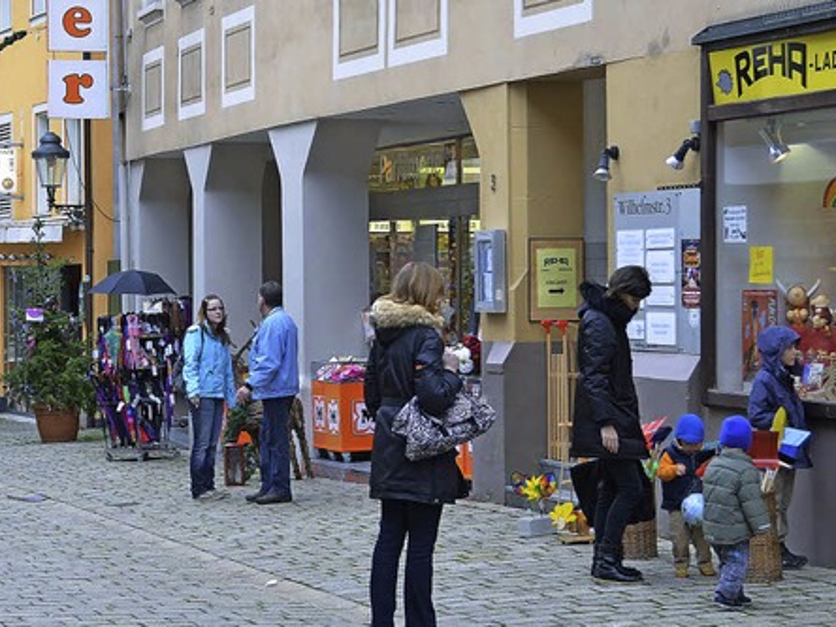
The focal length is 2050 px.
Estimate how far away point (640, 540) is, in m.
12.445
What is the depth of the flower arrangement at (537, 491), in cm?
1397.7
